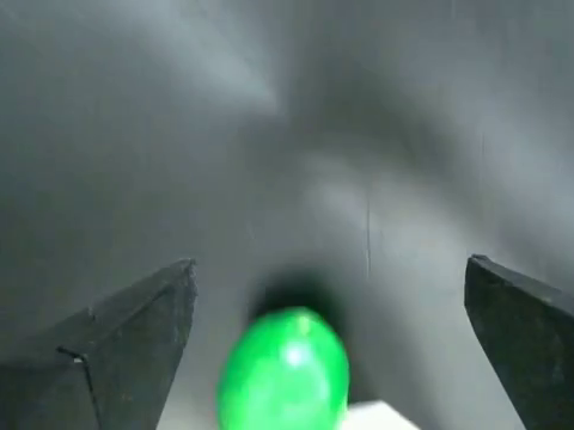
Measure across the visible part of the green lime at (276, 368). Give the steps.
Real size ≈ 6.3 cm
Endpoints: (224, 368), (348, 368)
Size in pixels = 348 - 224 = 124 px
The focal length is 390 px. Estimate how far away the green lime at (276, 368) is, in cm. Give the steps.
Distance = focal length × real size / size in pixels = 390 × 6.3 / 124 = 19.8 cm
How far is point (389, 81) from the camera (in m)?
0.188
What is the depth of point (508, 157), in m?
0.189
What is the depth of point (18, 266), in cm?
25.2
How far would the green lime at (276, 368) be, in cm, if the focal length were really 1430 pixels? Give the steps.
Distance = focal length × real size / size in pixels = 1430 × 6.3 / 124 = 72.7 cm
